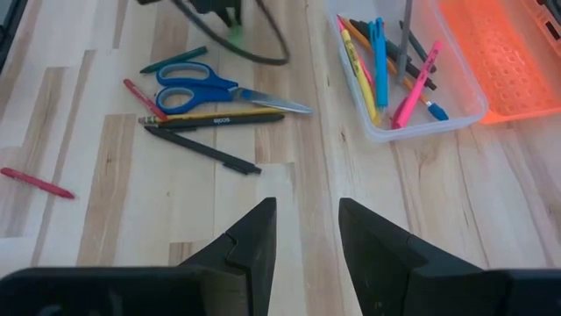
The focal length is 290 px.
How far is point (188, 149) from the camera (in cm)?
32.0
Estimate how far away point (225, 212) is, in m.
0.294
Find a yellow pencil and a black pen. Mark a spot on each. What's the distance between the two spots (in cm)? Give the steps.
Yellow pencil: pixel (351, 51), depth ≈ 35.2 cm
Black pen: pixel (238, 165), depth ≈ 31.0 cm
Difference in the image plane ≈ 19.4 cm
Depth difference = 35.2 − 31.0 = 4.2 cm
Distance = √(difference in the image plane² + depth difference²) = √(19.4² + 4.2²) = 19.8 cm
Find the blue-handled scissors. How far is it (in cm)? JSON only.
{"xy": [211, 89], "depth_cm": 34.4}
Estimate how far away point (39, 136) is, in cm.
32.5
